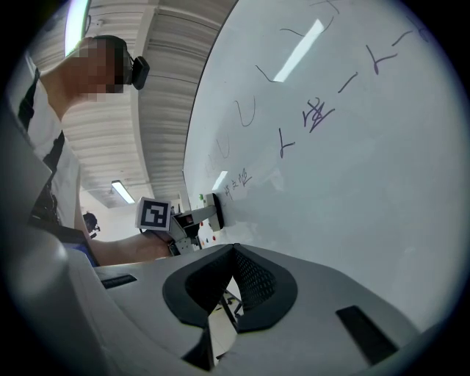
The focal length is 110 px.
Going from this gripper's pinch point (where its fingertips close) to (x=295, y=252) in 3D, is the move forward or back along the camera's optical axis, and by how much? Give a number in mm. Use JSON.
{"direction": "forward", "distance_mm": 29}

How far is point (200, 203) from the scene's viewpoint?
523 millimetres

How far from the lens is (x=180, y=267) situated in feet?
0.200

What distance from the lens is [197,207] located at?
0.616 m

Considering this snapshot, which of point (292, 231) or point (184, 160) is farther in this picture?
point (184, 160)

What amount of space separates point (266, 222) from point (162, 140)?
7.366 feet

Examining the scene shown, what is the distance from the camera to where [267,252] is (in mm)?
85

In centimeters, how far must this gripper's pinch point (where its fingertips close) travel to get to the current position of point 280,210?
8.7

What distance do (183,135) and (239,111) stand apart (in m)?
2.079

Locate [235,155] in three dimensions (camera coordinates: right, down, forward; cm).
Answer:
(-0.2, -6.6, 22.7)

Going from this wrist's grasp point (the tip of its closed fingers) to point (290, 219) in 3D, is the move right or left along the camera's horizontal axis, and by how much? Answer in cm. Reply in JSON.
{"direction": "right", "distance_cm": 8.1}

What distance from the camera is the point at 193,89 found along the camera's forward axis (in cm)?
117.8

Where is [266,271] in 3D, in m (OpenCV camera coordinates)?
(0.020, 0.055, 0.061)

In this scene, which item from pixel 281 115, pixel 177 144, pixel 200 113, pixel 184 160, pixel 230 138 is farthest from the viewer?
pixel 177 144

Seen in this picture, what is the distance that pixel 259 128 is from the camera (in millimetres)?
162

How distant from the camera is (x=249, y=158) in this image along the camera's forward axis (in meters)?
0.193

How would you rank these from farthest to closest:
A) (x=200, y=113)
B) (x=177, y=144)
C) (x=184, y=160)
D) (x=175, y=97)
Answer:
(x=177, y=144), (x=175, y=97), (x=184, y=160), (x=200, y=113)

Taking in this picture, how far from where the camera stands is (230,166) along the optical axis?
247 mm

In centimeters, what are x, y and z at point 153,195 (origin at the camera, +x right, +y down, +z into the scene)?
(-250.7, 23.8, 291.2)

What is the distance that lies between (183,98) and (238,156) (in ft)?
5.736

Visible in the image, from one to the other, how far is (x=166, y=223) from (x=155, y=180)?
3.060 m

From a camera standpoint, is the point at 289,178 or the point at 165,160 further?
the point at 165,160

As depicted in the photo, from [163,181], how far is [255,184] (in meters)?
3.282

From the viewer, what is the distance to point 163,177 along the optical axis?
2.617m

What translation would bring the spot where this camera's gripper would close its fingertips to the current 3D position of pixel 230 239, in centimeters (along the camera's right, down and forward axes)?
(-1.0, 10.2, 20.3)

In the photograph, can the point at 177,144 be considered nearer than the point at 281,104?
No

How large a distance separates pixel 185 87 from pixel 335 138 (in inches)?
71.65
